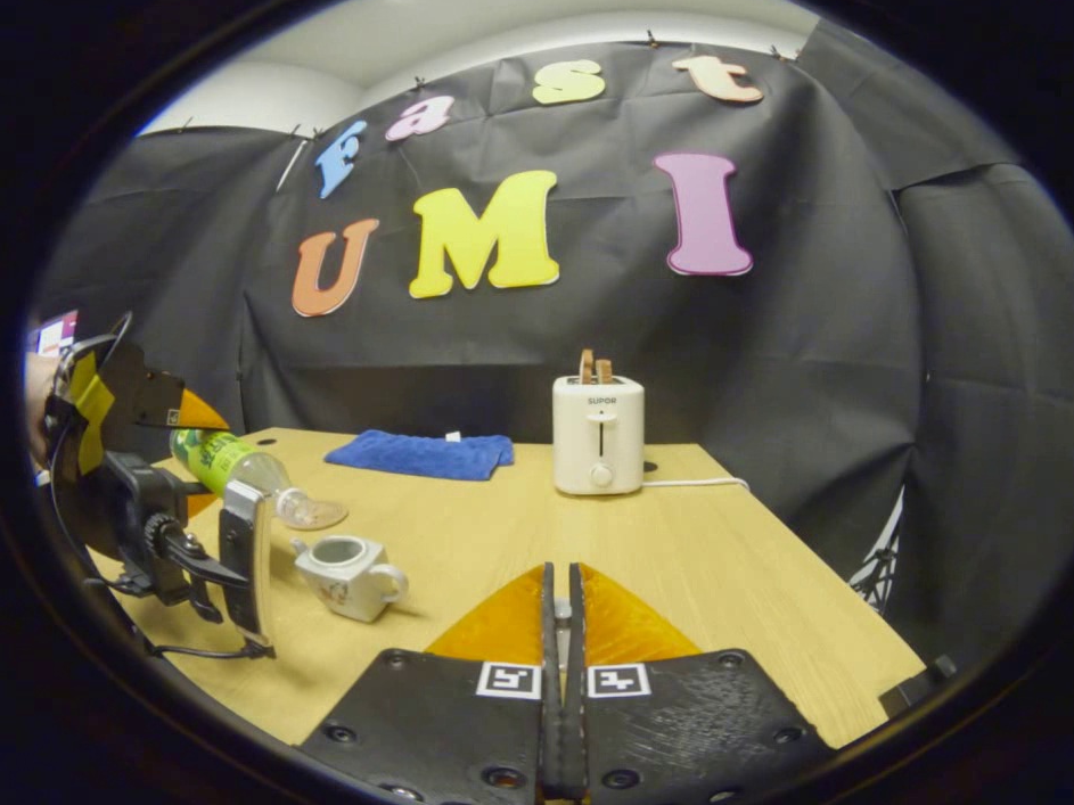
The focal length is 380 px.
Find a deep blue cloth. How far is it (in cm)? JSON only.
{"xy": [424, 453], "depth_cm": 66.8}
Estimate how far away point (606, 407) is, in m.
0.482
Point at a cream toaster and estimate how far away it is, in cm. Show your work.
Position in the image: (598, 434)
Edge pixels: (551, 422), (645, 422)
Apparent size = 645 - 551 = 94 px
True size ≈ 12.7 cm
Distance = focal length × true size / apparent size = 380 × 12.7 / 94 = 51.3 cm
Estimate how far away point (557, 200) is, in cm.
65.7
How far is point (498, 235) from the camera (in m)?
0.712
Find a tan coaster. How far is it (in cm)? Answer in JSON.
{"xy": [320, 514], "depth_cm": 40.5}
